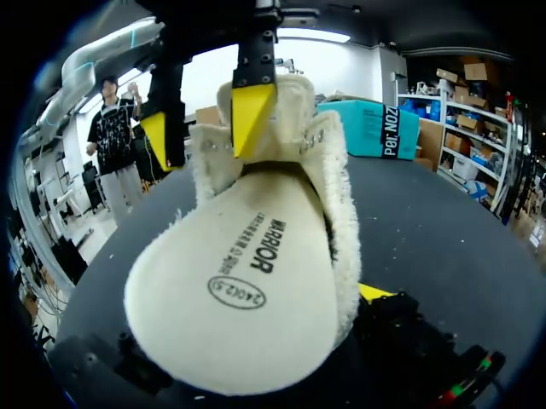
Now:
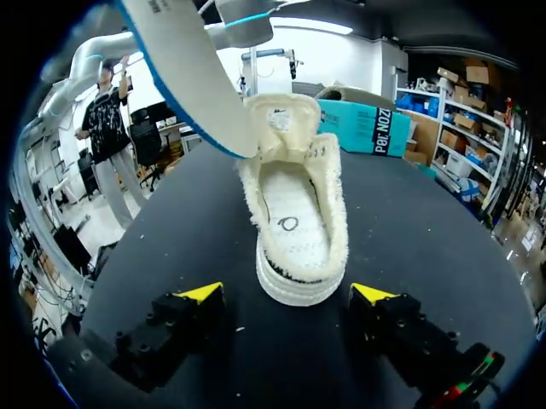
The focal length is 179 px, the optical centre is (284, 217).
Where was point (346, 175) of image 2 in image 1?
[356, 178]
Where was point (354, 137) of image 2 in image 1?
[361, 139]
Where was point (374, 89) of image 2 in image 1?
[376, 97]
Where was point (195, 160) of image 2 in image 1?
[185, 171]
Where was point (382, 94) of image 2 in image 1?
[384, 101]
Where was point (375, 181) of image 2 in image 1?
[390, 185]
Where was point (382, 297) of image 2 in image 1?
on the gripper
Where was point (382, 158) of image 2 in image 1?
[392, 162]
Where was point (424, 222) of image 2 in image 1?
[454, 232]
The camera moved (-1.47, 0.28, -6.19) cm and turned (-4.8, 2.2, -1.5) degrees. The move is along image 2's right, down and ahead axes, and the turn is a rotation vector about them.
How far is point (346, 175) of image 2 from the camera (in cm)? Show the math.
Match in image 1: (356, 178)
Lens distortion: too large to triangulate
Depth ≈ 33.4 cm
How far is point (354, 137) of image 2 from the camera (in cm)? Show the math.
Match in image 1: (361, 139)
Lens distortion: too large to triangulate
Depth ≈ 43.2 cm
